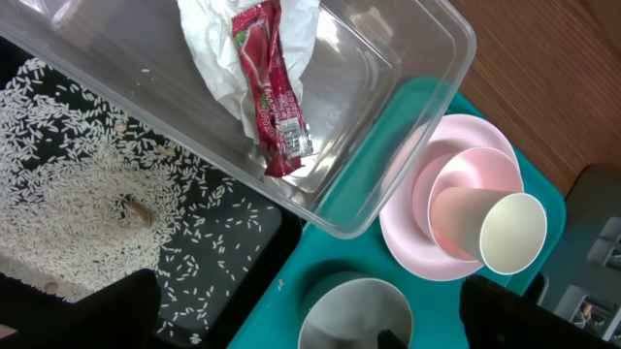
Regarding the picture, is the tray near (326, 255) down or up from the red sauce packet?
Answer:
down
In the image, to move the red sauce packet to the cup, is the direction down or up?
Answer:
down
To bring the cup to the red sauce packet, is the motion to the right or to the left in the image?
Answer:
left
